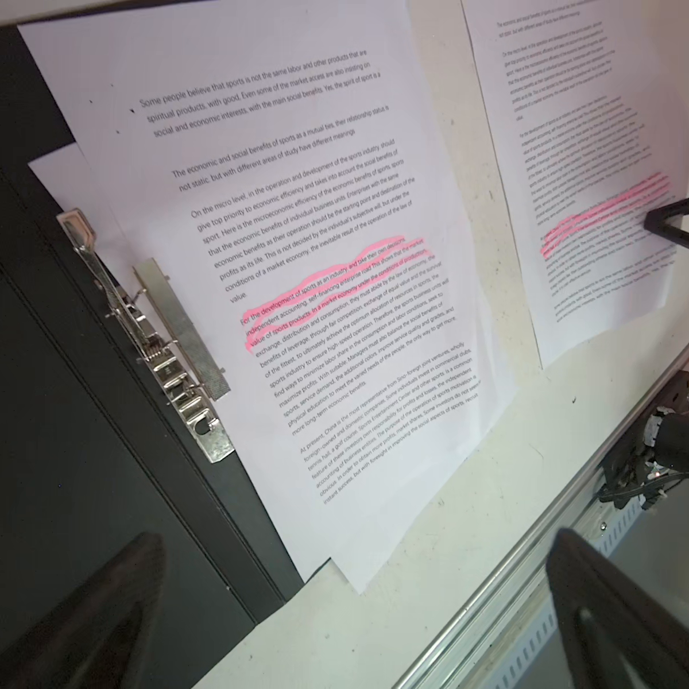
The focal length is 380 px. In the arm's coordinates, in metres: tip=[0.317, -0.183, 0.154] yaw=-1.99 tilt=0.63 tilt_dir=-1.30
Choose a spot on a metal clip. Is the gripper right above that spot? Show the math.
Metal clip: pixel (166, 352)
Going straight down, the gripper lands at: (223, 418)
Error right in the image ≈ -0.028 m
Error up in the image ≈ 0.036 m
Image right, in the arm's axes = (cos(yaw), sin(yaw)) = (cos(-1.99), sin(-1.99)) = (-0.407, -0.913)
Image up, in the arm's axes = (-sin(yaw), cos(yaw)) = (0.913, -0.407)
Move = error right * image right + error up * image up = -0.028 * (-0.407, -0.913) + 0.036 * (0.913, -0.407) = (0.044, 0.011) m
New position = tip + move = (0.317, -0.183) + (0.044, 0.011) = (0.361, -0.172) m
Distance to move = sqrt(0.044^2 + 0.011^2) = 0.045 m
Lined up (within 0.02 m)? 0.045 >= 0.02, so no
